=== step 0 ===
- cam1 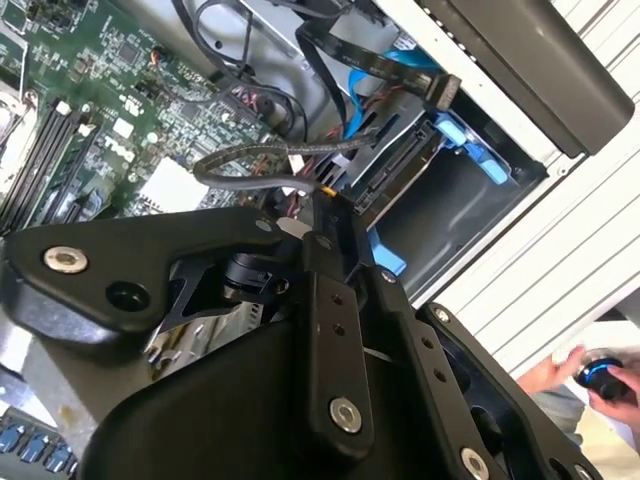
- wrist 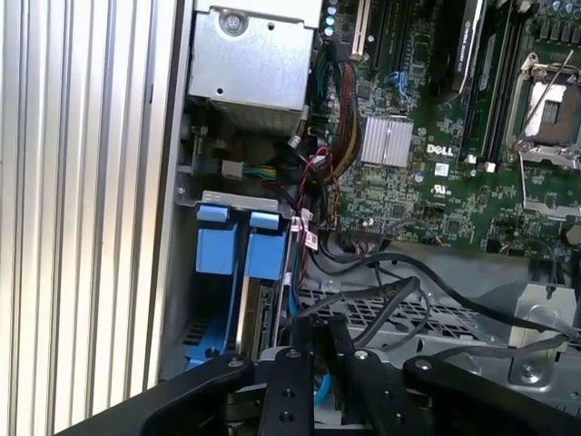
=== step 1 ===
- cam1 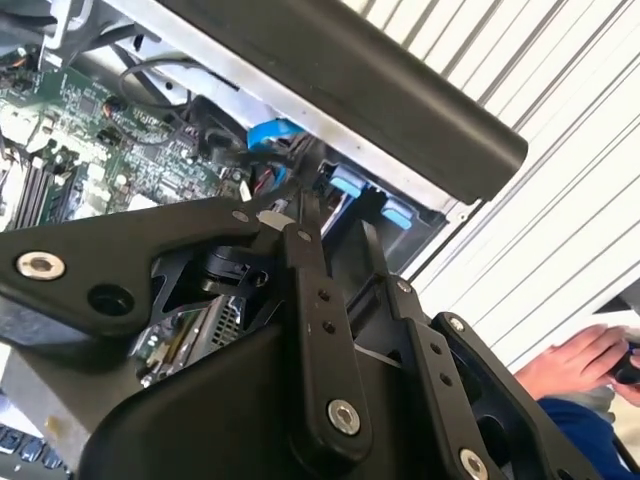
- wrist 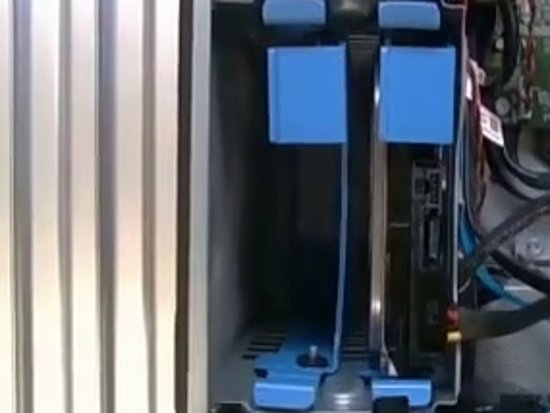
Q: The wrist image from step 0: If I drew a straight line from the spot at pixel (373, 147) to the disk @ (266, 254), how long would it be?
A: roughly 177 millimeters
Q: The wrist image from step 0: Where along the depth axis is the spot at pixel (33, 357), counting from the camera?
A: roughly 370 millimeters
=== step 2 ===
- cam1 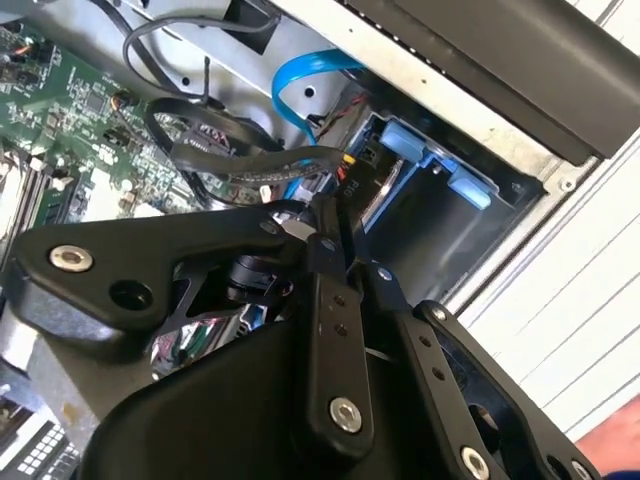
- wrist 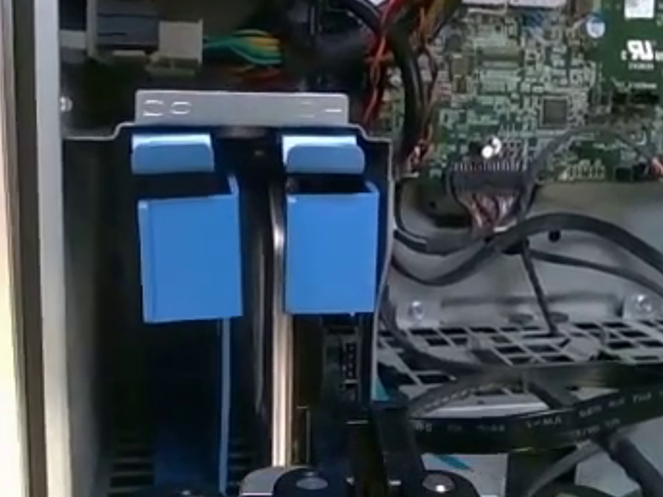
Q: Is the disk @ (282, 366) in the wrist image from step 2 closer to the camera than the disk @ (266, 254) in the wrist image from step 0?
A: yes
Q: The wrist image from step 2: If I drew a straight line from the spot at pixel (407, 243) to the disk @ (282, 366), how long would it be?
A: roughly 147 millimeters
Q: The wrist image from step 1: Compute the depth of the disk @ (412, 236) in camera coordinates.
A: roughly 211 millimeters
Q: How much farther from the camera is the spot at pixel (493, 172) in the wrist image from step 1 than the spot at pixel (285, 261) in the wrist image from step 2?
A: 174 millimeters
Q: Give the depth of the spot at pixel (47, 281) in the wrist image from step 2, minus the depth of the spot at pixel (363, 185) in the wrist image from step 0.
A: -202 millimeters
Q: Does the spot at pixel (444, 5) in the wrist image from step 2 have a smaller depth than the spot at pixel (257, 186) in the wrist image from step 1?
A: yes
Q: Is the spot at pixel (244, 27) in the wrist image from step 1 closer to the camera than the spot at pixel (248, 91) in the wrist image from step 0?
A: no
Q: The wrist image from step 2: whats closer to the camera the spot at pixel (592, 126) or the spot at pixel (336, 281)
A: the spot at pixel (336, 281)
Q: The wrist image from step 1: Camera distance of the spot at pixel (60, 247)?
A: roughly 378 millimeters
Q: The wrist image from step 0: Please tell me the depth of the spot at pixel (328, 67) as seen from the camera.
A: roughly 300 millimeters
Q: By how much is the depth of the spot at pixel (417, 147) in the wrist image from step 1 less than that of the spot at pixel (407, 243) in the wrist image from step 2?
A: 102 millimeters
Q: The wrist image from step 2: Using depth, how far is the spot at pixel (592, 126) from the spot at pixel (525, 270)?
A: roughly 67 millimeters
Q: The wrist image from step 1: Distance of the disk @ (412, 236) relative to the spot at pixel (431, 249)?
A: roughly 7 millimeters
